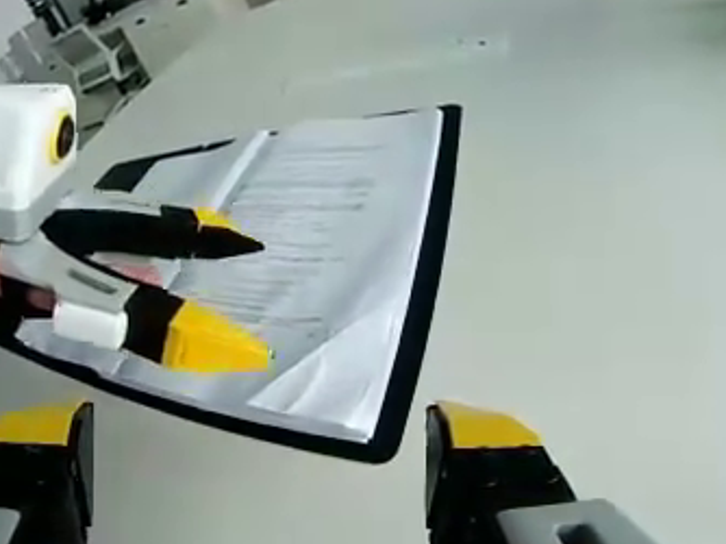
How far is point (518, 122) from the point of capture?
36.3cm

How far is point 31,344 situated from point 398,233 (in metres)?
0.344

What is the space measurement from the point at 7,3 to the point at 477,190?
5070 mm

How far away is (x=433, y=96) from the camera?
432 mm

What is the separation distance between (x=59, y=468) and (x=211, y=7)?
2.832 meters

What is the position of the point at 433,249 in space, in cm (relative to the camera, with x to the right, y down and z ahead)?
(4.6, -1.4, 29.7)

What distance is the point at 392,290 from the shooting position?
0.886 feet

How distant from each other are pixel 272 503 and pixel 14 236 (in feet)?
0.586

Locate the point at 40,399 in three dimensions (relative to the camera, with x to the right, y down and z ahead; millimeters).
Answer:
(-252, 114, 296)

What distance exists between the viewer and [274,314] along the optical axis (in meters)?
0.284

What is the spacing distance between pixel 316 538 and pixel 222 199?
0.303 meters

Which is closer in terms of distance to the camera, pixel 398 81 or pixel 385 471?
pixel 385 471

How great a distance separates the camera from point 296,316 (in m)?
0.277

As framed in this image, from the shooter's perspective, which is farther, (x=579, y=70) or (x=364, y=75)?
(x=364, y=75)

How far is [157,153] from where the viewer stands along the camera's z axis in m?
0.559

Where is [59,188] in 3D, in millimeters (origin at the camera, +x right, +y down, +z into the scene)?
(-151, -40, 192)

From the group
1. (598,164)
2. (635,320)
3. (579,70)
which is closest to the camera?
(635,320)

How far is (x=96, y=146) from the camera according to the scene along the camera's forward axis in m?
0.690

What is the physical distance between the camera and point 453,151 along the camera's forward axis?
361 millimetres

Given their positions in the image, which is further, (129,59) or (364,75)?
(129,59)

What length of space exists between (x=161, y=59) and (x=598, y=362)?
3.111 m

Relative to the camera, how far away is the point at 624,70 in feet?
1.198

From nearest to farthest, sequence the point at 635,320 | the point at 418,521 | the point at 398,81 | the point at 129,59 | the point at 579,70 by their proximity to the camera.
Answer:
the point at 418,521 < the point at 635,320 < the point at 579,70 < the point at 398,81 < the point at 129,59
